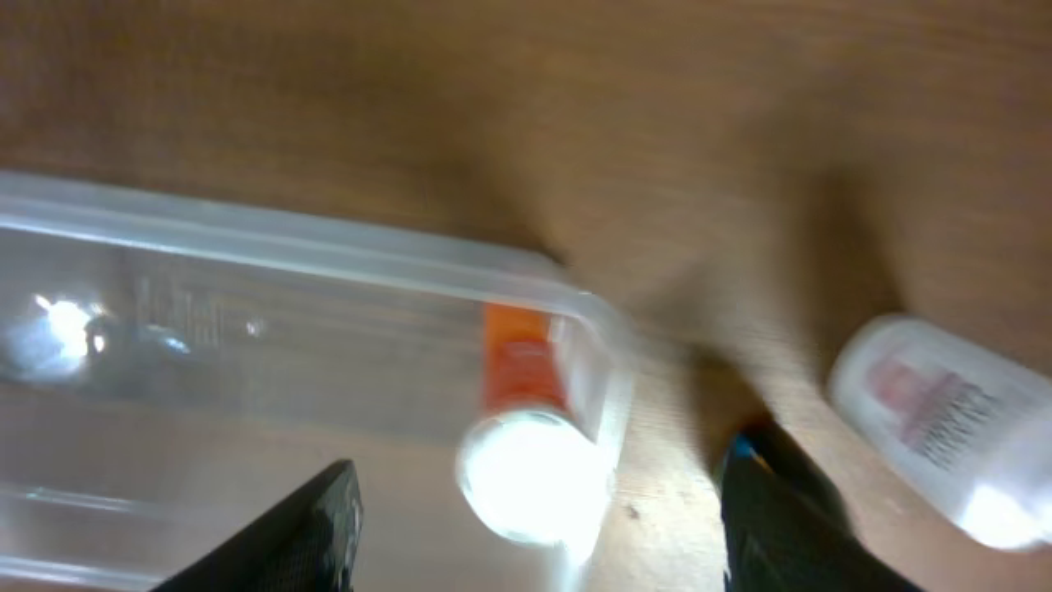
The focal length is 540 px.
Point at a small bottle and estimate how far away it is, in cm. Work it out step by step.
Position in the image: (944, 403)
Opposite edges: (921, 494), (992, 353)
Apparent size = sqrt((992 - 921)^2 + (494 - 353)^2) = 158 px
Physical size ≈ 6.3 cm
Distance from the camera = focal length * physical size / apparent size = 540 * 6.3 / 158 = 21.5 cm
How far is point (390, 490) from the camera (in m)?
0.295
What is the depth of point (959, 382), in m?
0.209
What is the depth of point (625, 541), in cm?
30.5
